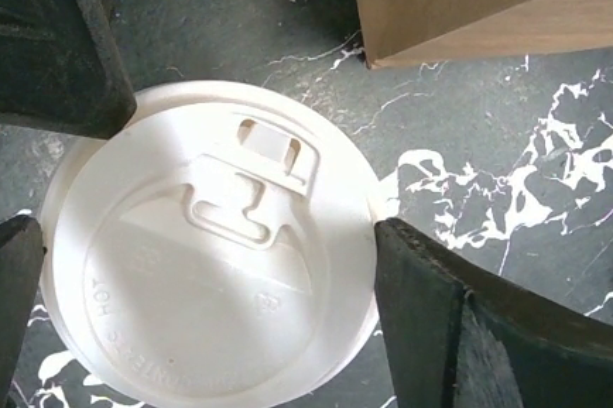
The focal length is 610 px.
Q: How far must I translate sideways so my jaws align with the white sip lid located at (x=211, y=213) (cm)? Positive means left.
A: -0.2
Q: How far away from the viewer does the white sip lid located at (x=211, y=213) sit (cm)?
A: 14.6
